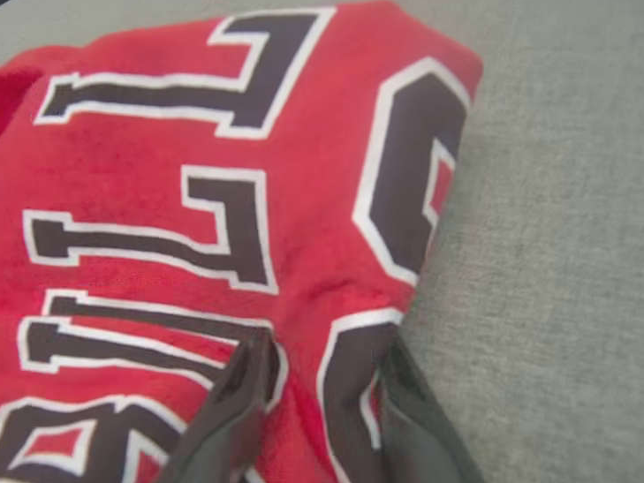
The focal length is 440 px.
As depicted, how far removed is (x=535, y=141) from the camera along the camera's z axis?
0.11m

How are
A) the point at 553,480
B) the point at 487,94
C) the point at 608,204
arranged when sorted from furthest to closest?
1. the point at 487,94
2. the point at 608,204
3. the point at 553,480

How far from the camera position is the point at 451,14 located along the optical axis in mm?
149

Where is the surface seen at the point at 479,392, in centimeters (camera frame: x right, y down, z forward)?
(3.0, 2.9, 7.9)

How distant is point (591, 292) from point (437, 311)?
0.03 meters

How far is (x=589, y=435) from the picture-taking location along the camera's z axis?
7.0 centimetres

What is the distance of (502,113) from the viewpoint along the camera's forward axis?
116 mm

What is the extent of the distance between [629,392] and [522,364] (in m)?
0.02

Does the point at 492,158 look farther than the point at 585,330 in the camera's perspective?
Yes

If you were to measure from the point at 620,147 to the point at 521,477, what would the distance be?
0.243 feet

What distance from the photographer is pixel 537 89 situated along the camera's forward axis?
117mm

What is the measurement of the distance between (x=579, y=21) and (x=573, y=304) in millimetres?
87

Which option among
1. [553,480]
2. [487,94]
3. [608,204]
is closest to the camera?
[553,480]

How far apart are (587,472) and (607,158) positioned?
6.7 centimetres

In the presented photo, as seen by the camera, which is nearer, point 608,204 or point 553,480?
point 553,480

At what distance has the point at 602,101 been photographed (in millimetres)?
108

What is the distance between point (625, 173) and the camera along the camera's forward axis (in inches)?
3.74

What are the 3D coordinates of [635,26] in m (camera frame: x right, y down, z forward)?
(0.081, -0.055, 0.119)

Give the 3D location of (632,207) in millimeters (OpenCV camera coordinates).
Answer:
(63, -7, 90)

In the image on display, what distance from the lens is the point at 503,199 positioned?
0.10 meters

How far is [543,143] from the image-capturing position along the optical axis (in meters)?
0.11
